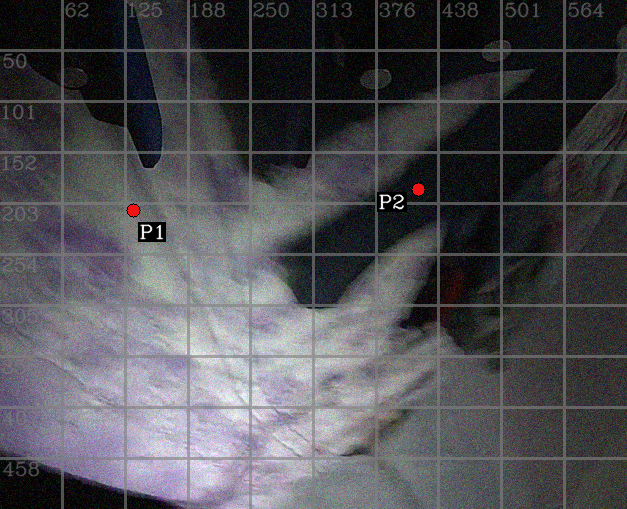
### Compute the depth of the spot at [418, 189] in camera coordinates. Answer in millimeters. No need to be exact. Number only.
373

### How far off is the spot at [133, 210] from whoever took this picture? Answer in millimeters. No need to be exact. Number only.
188

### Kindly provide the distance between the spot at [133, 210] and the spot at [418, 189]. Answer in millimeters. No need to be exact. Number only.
265

